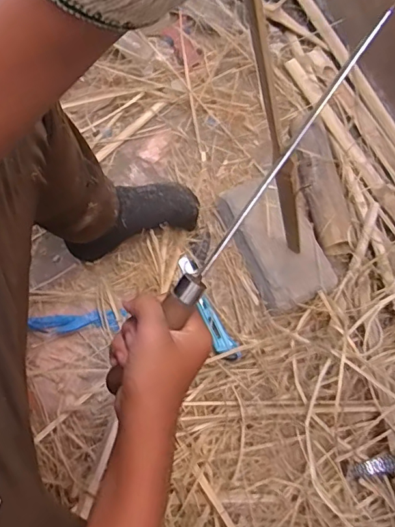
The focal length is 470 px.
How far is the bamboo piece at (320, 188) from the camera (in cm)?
77.5
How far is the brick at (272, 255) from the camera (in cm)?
74.1
